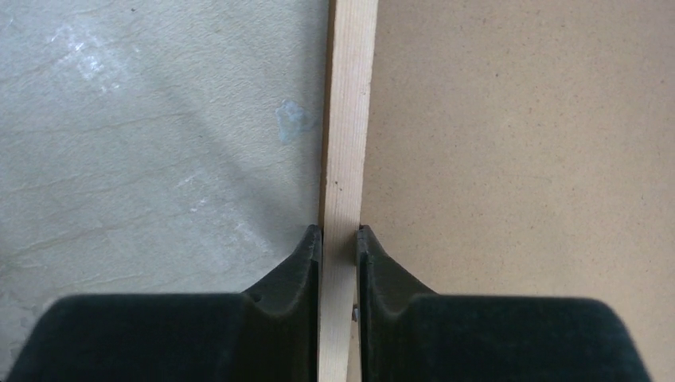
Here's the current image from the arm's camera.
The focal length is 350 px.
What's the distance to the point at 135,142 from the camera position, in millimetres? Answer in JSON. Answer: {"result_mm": 136}
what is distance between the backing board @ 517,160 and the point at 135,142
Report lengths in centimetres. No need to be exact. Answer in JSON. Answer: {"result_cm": 17}
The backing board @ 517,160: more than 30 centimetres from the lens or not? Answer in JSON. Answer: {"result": false}
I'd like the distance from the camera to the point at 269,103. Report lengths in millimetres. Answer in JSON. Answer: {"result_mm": 140}
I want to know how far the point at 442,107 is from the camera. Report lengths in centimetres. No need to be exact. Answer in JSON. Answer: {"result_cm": 15}
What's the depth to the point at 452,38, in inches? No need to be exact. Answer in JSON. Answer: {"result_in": 6}
